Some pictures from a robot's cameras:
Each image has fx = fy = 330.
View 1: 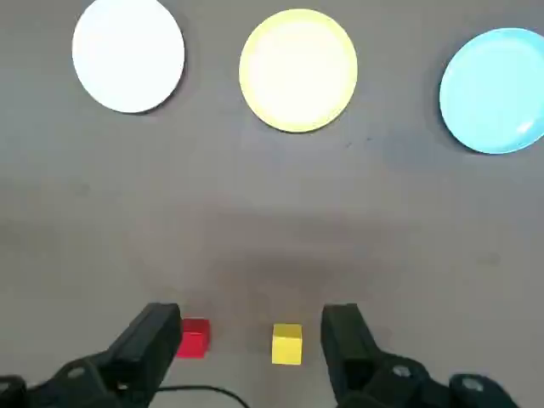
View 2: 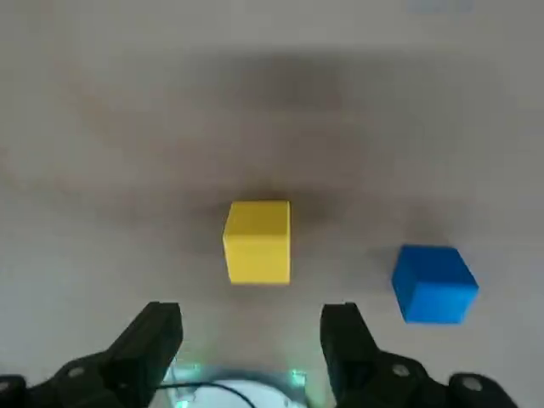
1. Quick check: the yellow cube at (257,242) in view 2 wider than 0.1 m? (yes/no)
no
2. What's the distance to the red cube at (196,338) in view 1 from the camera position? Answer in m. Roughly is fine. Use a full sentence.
The distance between the camera and the red cube at (196,338) in view 1 comes out to 0.55 m.
